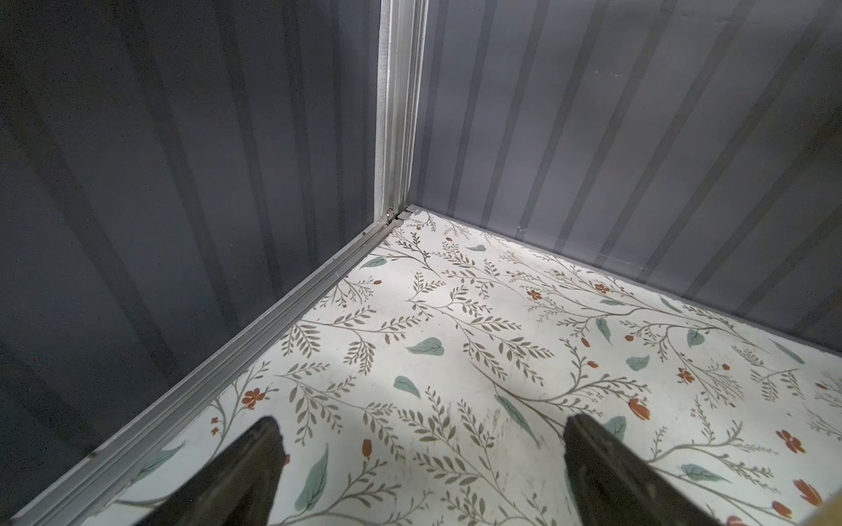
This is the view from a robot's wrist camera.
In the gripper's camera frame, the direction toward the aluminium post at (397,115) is up.
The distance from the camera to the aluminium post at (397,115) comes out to 39.7 centimeters.
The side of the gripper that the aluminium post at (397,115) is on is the left.
